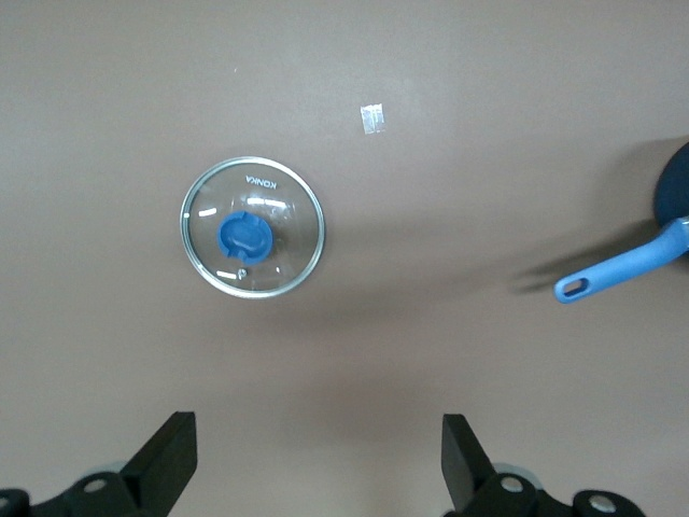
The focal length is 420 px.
- The lid at [253, 228] is how far from the point at [565, 128], in cm?
- 37.6 centimetres
- The point at [429, 141] and the point at [42, 61]: distance, in cm?
- 43.9 centimetres
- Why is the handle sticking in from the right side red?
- The handle on the right is actually blue, not red.
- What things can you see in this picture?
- A lid, a partly visible pan, a small shiny piece of tape and two black gripper fingers.
- Need the closer of the point at [306, 464] and the point at [349, 85] to the camera.
- the point at [349, 85]
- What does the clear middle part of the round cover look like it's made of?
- It looks like glass.
